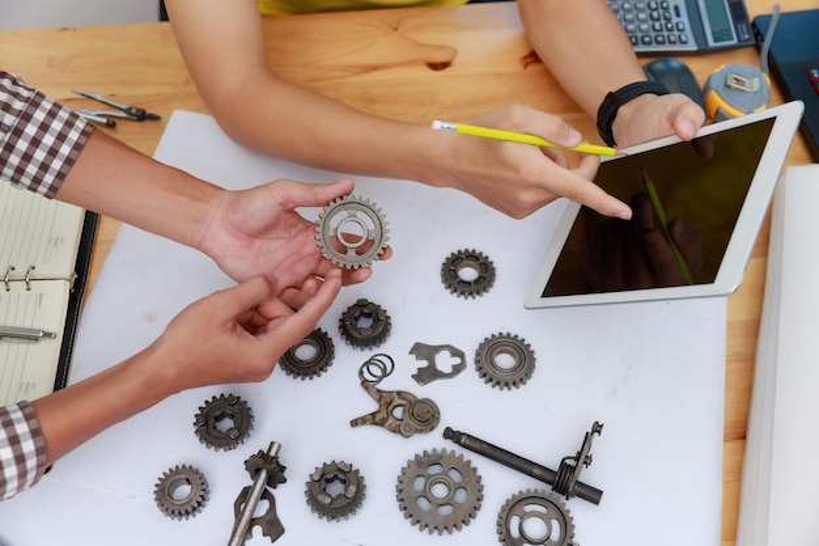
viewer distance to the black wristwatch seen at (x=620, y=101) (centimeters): 104.5
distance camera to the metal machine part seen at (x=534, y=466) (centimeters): 93.7
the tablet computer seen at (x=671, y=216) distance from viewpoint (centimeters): 92.0
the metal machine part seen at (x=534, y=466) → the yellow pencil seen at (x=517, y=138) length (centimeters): 28.2
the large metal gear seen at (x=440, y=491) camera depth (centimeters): 94.3
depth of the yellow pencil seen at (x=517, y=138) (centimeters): 90.7
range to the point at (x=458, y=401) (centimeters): 98.4
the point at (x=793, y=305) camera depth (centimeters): 96.7
